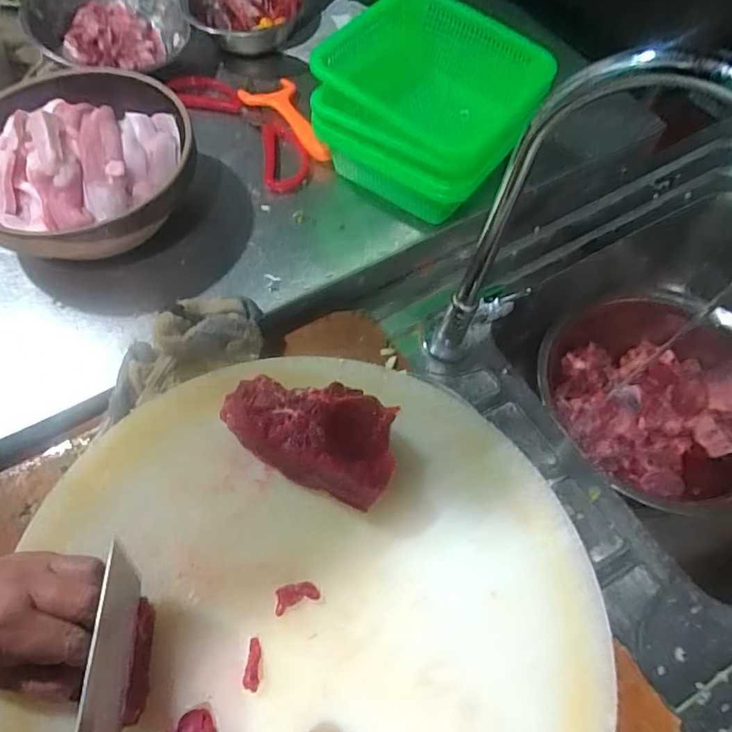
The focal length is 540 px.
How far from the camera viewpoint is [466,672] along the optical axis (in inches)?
13.54

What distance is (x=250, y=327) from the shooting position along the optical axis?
47.2 centimetres

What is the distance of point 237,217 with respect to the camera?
0.574 meters

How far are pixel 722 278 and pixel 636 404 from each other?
308 mm

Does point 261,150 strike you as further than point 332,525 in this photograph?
Yes

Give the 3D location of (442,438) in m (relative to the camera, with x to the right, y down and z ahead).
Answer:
(0.060, 0.059, 0.427)

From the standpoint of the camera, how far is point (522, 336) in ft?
2.264

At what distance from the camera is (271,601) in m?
0.360

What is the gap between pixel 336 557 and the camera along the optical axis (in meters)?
0.380

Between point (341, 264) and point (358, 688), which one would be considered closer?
point (358, 688)

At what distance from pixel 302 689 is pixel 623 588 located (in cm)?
28.2

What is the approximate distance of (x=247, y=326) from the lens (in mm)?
470

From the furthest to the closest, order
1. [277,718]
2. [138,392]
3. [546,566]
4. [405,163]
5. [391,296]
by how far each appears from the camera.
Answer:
[391,296] → [405,163] → [138,392] → [546,566] → [277,718]

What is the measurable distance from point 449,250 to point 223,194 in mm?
255

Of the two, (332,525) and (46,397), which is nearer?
(332,525)

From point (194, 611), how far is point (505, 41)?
58.8 centimetres

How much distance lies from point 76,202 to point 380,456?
1.198ft

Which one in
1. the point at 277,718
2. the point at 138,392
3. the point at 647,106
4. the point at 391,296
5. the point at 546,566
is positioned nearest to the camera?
the point at 277,718

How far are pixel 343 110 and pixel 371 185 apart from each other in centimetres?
8.0

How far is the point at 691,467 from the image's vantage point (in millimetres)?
630

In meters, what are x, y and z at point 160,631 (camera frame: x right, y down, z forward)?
(-0.142, 0.183, 0.346)

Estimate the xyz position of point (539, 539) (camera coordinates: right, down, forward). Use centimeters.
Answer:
(12.5, 12.7, 38.8)

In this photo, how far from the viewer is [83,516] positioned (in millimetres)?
381
